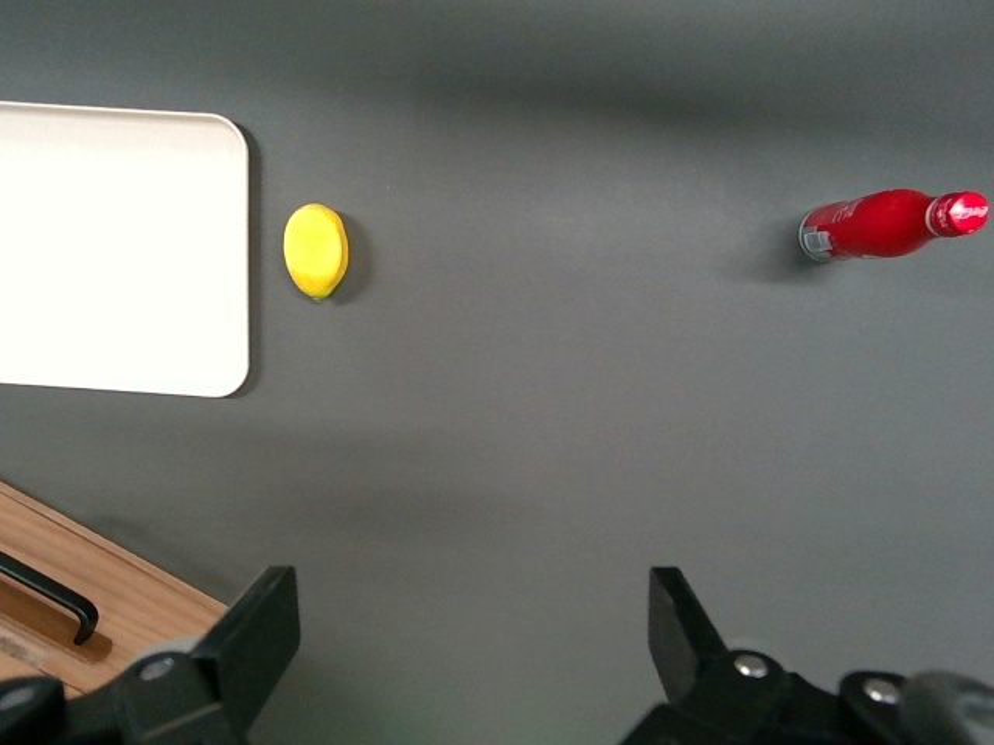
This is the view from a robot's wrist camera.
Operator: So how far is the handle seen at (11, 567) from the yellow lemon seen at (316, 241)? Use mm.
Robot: I get 370 mm.
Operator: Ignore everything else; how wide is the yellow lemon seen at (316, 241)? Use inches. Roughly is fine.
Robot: I'd estimate 2 in.
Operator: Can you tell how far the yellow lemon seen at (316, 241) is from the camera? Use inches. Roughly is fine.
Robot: Estimated at 21 in.
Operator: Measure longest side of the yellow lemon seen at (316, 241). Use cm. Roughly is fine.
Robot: It comes to about 9 cm.
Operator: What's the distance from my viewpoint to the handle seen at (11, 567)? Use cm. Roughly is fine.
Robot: That's 49 cm.
